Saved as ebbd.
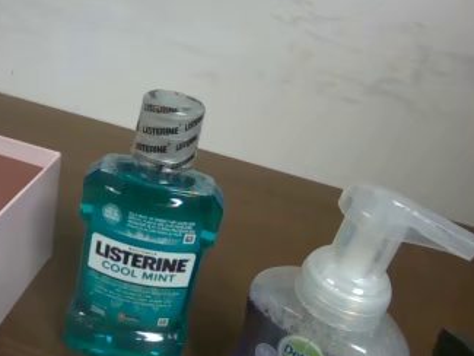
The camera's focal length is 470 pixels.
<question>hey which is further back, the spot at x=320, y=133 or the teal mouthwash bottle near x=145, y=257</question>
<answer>The spot at x=320, y=133.</answer>
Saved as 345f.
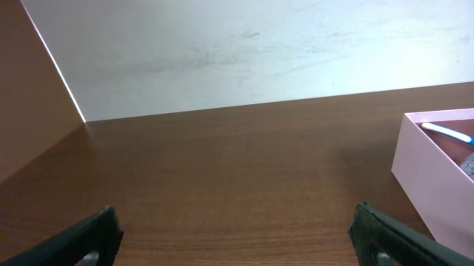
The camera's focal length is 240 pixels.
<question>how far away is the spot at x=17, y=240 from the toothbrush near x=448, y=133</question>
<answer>59.1cm.</answer>
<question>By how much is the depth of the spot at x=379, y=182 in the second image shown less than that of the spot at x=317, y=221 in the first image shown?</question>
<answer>21.2cm.</answer>
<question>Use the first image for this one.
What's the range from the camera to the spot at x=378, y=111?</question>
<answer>59.4cm.</answer>
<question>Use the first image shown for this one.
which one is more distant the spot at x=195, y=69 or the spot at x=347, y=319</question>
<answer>The spot at x=195, y=69.</answer>
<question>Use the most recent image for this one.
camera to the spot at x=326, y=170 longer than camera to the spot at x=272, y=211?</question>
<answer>Yes.</answer>
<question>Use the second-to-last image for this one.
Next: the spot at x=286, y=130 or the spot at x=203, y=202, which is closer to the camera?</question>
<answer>The spot at x=203, y=202.</answer>
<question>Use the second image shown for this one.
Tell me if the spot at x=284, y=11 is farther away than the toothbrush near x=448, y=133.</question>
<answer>Yes.</answer>
